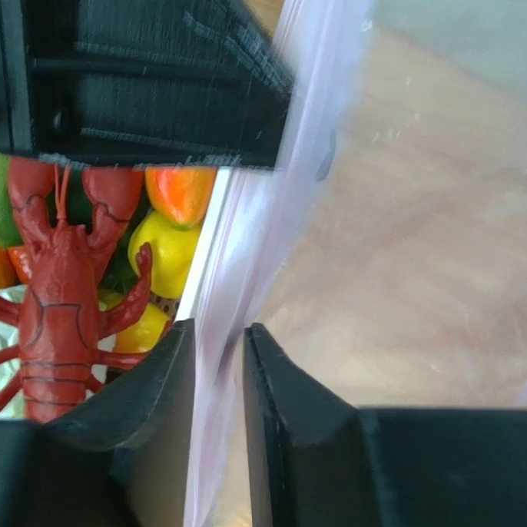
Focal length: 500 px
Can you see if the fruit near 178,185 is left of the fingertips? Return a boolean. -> True
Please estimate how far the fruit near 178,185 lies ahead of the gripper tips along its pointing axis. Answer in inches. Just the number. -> 7.2
